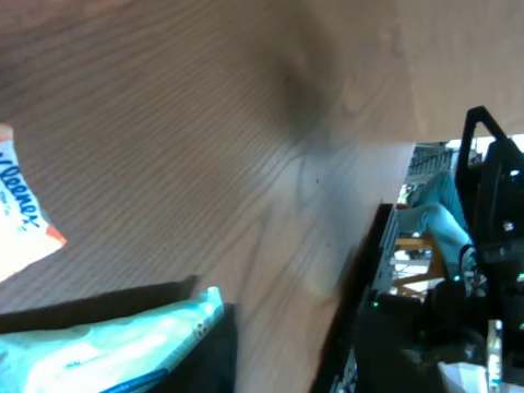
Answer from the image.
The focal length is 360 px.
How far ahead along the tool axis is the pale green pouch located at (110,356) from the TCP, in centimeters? 4.2
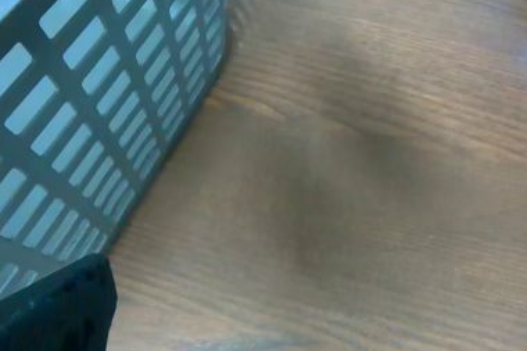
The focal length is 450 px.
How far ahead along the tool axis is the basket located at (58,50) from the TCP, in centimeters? 11.0
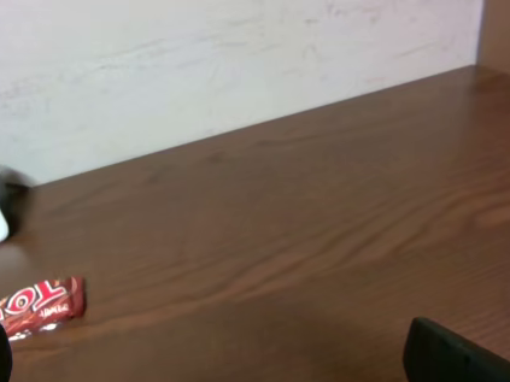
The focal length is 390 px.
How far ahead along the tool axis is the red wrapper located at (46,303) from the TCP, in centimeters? 20.4
